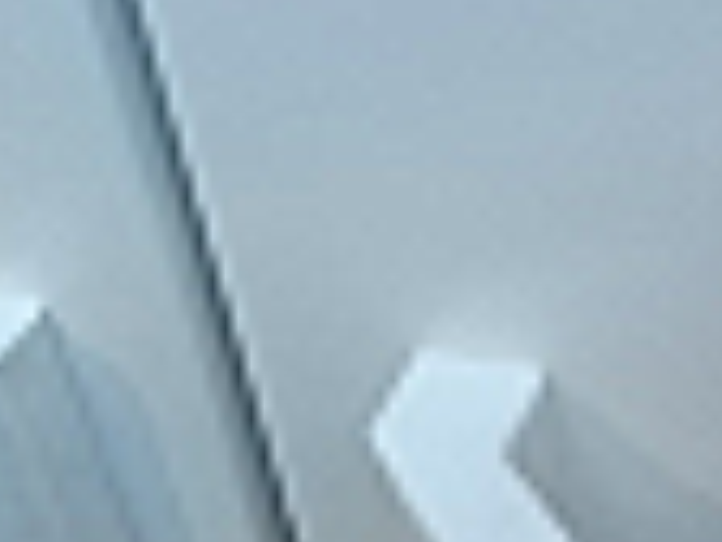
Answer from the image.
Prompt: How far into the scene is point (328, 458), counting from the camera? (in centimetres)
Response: About 15.7 centimetres

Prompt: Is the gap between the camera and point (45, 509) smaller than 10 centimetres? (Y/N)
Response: N

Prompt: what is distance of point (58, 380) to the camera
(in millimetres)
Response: About 167 millimetres

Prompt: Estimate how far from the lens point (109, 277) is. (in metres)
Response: About 0.158 metres

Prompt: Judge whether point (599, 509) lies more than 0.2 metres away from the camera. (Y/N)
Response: N

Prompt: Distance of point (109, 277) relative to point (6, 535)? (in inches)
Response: About 1.8 inches

